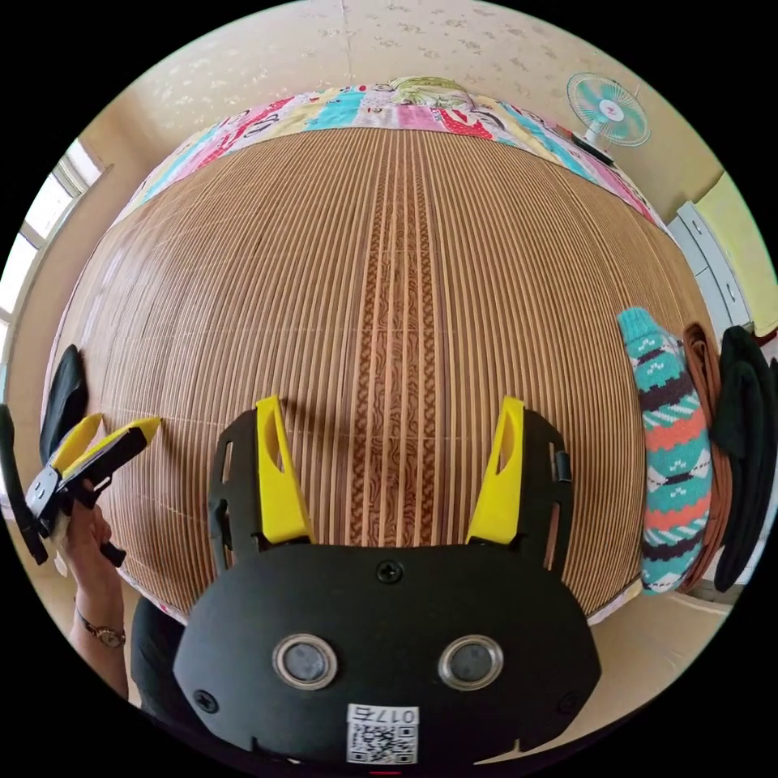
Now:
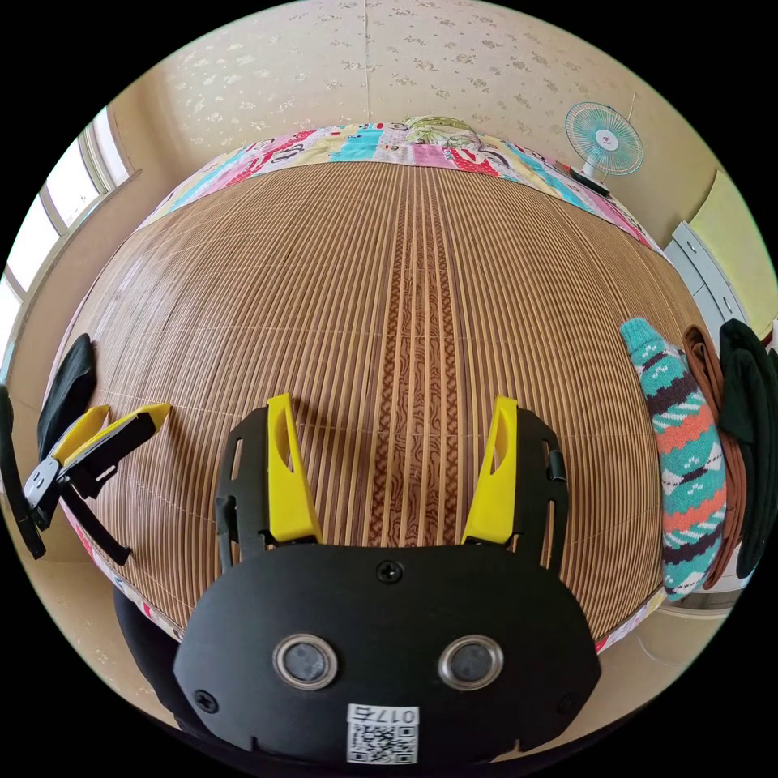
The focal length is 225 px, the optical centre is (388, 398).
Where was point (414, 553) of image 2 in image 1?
on the gripper
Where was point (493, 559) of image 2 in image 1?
on the gripper
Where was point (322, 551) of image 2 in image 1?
on the gripper
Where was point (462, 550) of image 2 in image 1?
on the gripper
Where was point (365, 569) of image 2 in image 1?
on the gripper
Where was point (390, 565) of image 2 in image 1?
on the gripper
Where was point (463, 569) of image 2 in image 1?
on the gripper
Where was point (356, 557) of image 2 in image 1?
on the gripper
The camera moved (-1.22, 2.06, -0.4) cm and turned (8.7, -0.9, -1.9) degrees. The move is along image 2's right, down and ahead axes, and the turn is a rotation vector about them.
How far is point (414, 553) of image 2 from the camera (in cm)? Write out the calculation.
In image 1: it moves with the camera, so can't triangulate
Depth ≈ 4.7 cm
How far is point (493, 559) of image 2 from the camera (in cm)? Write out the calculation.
In image 1: it moves with the camera, so can't triangulate
Depth ≈ 4.4 cm
